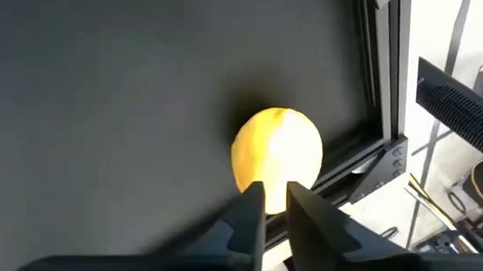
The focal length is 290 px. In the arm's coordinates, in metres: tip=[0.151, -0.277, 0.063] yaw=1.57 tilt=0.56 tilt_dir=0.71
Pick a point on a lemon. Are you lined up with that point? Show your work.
Lemon: pixel (276, 146)
Where the gripper would land: (224, 98)
Offset right in the picture ≈ 0.014 m
Offset up in the picture ≈ -0.009 m
Picture right, in the arm's axes = (cos(yaw), sin(yaw)) = (cos(1.57), sin(1.57)) = (0.001, 1.000)
Picture up, in the arm's axes = (-sin(yaw), cos(yaw)) = (-1.000, 0.001)
Move = offset right * picture right + offset up * picture up = 0.014 * (0.001, 1.000) + (-0.009) * (-1.000, 0.001) = (0.009, 0.014) m
New position = tip + move = (0.151, -0.277) + (0.009, 0.014) = (0.160, -0.263) m
Distance to move = sqrt(0.009^2 + 0.014^2) = 0.017 m
Lined up (within 0.02 m)? 0.017 < 0.02, so yes
